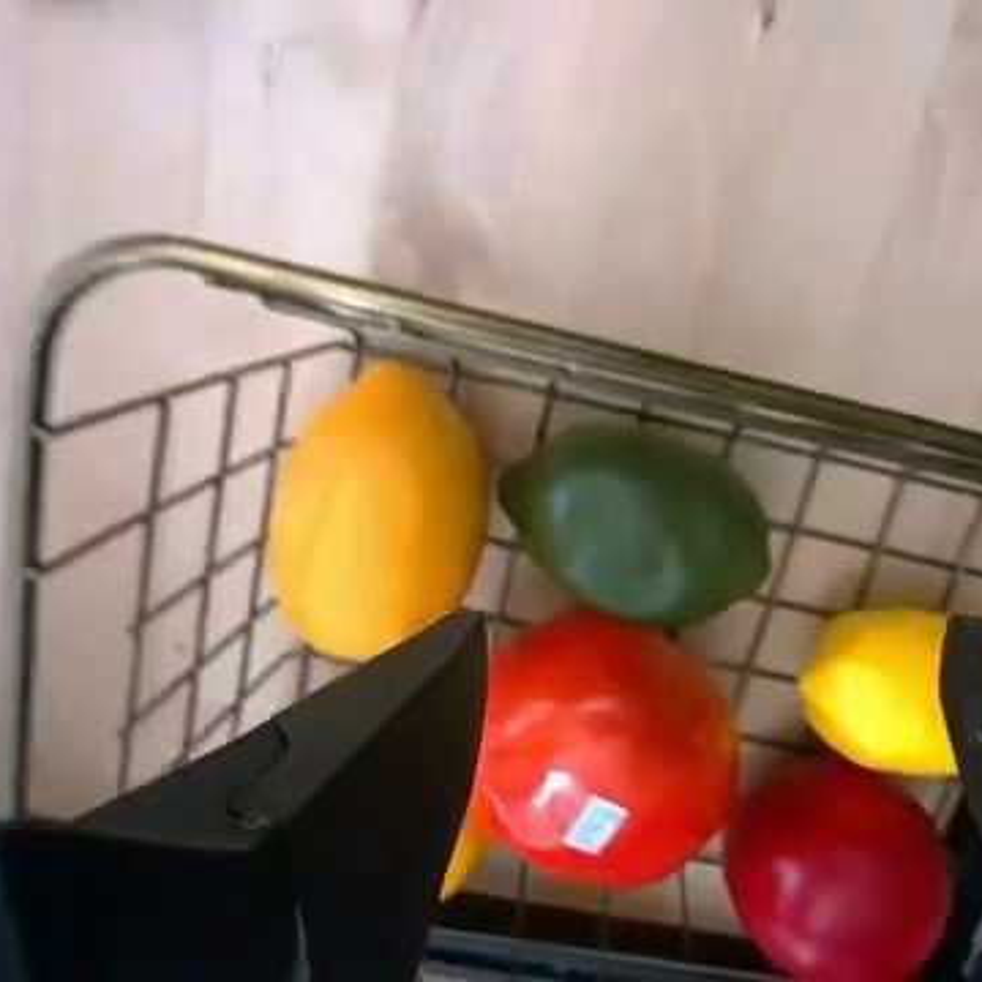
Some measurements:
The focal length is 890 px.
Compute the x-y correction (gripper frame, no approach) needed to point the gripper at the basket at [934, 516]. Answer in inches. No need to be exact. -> You'd move 4 inches right and 2 inches down.
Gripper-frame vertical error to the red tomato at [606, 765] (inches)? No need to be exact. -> It's 3 inches down in the gripper's frame.
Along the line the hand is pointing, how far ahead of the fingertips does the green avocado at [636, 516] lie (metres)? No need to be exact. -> About 0.11 metres.
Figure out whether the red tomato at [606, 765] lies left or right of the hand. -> Left.
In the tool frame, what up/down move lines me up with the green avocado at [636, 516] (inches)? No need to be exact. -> Down 1 inch.
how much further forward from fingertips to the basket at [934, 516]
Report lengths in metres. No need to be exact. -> About 0.17 metres.
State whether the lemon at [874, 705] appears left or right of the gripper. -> Right.
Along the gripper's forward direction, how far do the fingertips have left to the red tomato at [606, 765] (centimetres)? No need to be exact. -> About 10 centimetres.
